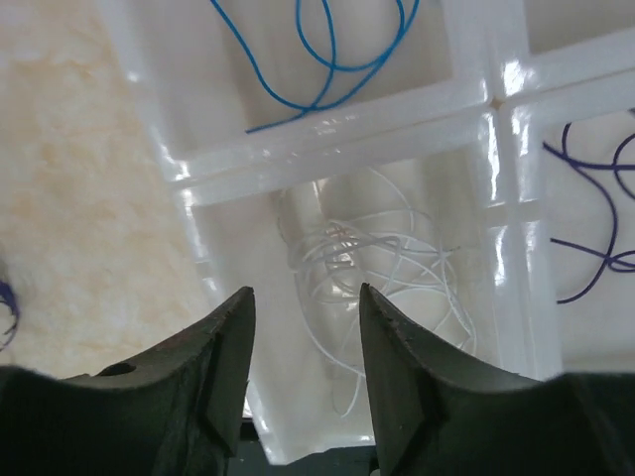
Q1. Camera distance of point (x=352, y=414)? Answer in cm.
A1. The camera is 23.0 centimeters from point (x=352, y=414).

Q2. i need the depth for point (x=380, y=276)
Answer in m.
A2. 0.225 meters or so.

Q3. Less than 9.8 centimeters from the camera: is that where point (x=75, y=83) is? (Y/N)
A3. N

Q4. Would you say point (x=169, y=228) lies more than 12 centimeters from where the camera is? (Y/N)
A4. Y

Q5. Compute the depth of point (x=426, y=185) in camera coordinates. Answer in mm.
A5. It's roughly 204 millimeters from the lens.

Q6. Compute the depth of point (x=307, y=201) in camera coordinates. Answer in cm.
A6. Somewhere near 22.1 centimeters.

